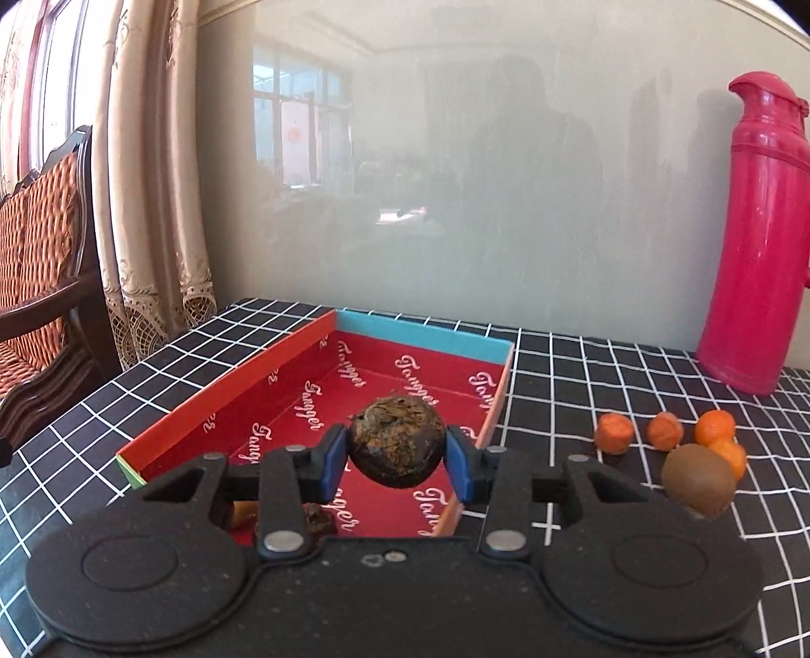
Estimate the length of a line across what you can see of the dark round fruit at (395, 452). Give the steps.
Physical size ≈ 3.2 cm
Endpoints: (391, 487), (402, 395)
Size in pixels = √((402 − 391)² + (487 − 395)²) = 93 px
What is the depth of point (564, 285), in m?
0.454
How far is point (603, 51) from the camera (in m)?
0.308
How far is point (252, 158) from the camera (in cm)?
52.5
